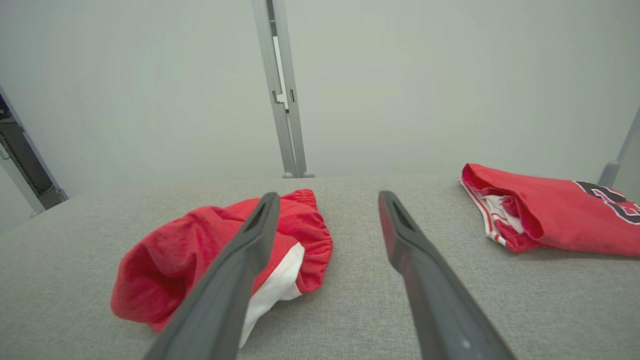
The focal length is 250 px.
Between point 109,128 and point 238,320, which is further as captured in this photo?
point 109,128

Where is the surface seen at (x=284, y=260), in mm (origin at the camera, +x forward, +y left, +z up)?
(198, 28, -66)

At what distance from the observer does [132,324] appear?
9.16 inches

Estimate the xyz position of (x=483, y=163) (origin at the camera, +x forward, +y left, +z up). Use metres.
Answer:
(0.749, -0.502, 0.045)

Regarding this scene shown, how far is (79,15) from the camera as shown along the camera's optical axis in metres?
0.68

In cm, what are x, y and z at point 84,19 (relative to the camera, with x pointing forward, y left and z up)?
(68.8, 69.6, 47.0)

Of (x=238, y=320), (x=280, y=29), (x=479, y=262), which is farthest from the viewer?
(x=280, y=29)

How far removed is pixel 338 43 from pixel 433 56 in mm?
253

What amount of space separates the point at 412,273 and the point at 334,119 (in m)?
0.70

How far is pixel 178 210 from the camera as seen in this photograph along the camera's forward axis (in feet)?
1.35

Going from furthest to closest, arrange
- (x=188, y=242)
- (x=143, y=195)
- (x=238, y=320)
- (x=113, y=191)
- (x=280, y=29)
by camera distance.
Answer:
(x=280, y=29), (x=113, y=191), (x=143, y=195), (x=188, y=242), (x=238, y=320)

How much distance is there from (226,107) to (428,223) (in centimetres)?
67.9

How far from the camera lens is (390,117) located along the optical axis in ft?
2.37

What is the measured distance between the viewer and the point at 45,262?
32.8 cm

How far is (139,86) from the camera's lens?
76.3 centimetres

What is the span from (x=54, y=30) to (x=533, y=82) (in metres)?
1.41

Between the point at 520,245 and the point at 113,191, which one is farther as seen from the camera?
the point at 113,191

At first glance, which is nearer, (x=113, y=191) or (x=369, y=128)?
(x=113, y=191)

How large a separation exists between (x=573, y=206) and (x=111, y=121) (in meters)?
1.18

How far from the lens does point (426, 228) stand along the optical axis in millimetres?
313

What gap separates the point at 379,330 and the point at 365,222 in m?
0.14

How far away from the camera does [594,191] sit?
0.32m

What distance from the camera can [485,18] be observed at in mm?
593
